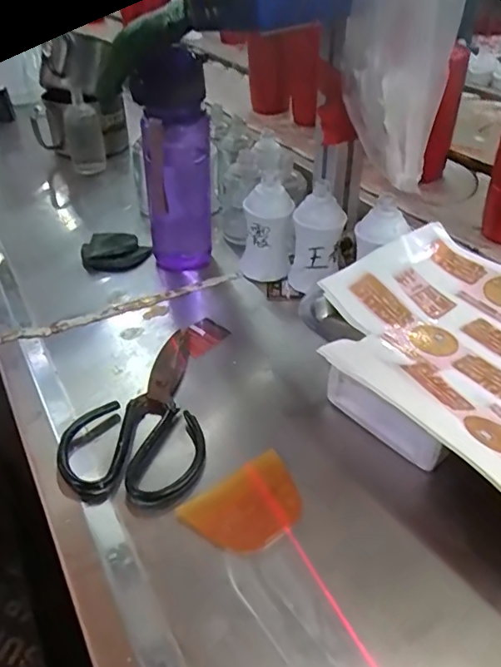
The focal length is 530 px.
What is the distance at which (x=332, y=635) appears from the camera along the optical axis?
30.6cm

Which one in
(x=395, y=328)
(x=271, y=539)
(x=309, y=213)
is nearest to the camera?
(x=271, y=539)

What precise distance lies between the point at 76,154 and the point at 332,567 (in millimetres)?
653

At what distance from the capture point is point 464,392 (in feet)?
1.281

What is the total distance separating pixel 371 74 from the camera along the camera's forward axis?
441 millimetres

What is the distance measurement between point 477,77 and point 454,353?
2.769 ft

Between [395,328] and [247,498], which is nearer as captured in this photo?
[247,498]

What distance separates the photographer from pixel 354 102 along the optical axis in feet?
1.557

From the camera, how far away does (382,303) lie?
0.467m

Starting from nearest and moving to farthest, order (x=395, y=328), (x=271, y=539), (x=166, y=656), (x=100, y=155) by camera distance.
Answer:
(x=166, y=656), (x=271, y=539), (x=395, y=328), (x=100, y=155)

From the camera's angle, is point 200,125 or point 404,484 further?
point 200,125

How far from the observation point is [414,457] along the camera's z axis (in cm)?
40.3

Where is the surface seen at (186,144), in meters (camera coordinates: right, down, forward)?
(-0.064, -0.190, 0.531)

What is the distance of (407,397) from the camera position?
0.356 m

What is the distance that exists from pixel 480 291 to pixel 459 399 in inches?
5.82

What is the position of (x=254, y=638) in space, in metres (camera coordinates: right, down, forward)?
(0.002, 0.175, 0.304)

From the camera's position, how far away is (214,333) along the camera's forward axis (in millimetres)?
546

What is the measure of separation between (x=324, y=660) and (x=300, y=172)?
1.557ft

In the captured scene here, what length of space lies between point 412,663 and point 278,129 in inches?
32.68

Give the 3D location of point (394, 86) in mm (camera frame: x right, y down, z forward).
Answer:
(114, -195, 418)

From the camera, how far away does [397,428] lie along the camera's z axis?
1.356 feet

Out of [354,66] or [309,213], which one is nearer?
[354,66]

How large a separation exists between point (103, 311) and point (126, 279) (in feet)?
0.228
